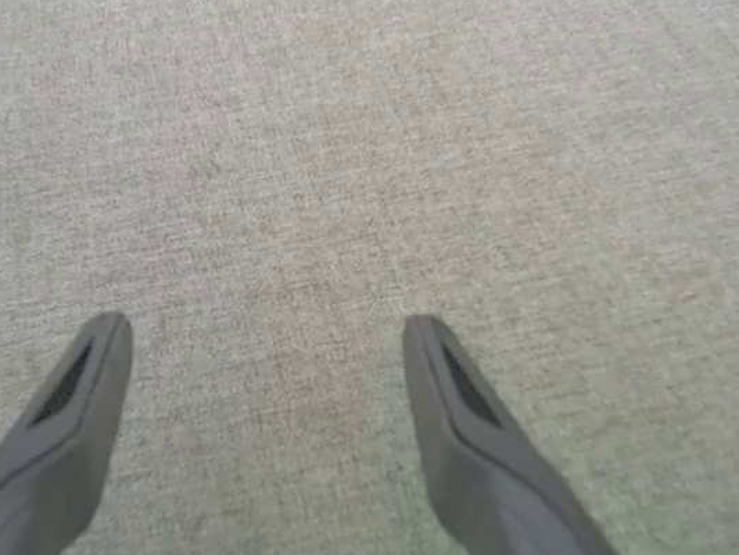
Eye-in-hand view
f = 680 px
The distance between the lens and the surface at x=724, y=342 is 0.128 m.
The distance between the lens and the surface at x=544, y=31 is 0.175 m.
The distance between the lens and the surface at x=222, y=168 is 0.143 m.
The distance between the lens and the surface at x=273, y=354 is 0.120 m.
